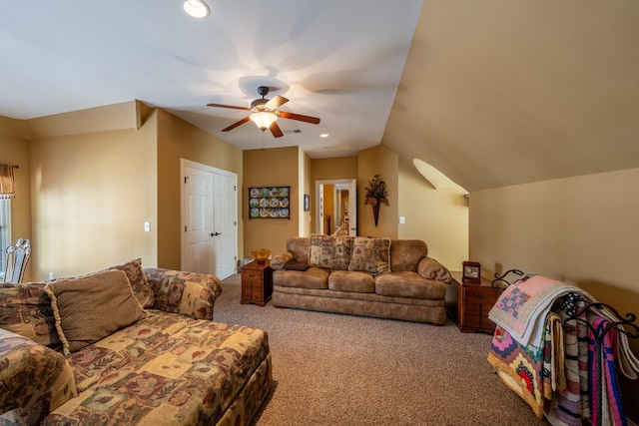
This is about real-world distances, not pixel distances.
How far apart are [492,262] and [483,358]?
130cm

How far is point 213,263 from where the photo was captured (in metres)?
4.13

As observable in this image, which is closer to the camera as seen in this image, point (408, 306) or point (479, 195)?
point (408, 306)

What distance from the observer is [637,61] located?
1055mm

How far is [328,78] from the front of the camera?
94.0 inches

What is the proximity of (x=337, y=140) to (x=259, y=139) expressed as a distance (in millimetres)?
1518

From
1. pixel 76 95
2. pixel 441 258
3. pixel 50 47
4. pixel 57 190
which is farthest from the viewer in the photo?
pixel 441 258

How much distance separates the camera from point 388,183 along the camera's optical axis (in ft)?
16.2

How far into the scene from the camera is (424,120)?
9.04 feet

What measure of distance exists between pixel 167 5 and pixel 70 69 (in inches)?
61.0

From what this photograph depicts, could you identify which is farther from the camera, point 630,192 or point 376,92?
point 376,92

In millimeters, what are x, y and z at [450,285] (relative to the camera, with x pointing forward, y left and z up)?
(3035, -1718, -954)

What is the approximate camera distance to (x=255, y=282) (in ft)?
10.6

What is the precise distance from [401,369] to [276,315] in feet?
5.14

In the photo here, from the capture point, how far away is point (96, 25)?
1714 mm

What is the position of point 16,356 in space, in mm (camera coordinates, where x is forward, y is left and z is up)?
(913, 1193, -566)

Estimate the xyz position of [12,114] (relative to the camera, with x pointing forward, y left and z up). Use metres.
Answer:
(3.19, 4.22, 1.36)

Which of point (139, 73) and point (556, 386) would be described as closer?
point (556, 386)

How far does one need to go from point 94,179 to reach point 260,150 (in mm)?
2750

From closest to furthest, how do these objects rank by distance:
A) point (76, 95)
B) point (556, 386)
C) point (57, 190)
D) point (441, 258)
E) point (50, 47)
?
point (556, 386) < point (50, 47) < point (76, 95) < point (57, 190) < point (441, 258)

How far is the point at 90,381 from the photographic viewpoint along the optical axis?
1186mm

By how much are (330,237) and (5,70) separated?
3862 millimetres

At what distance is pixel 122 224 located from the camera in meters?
3.13
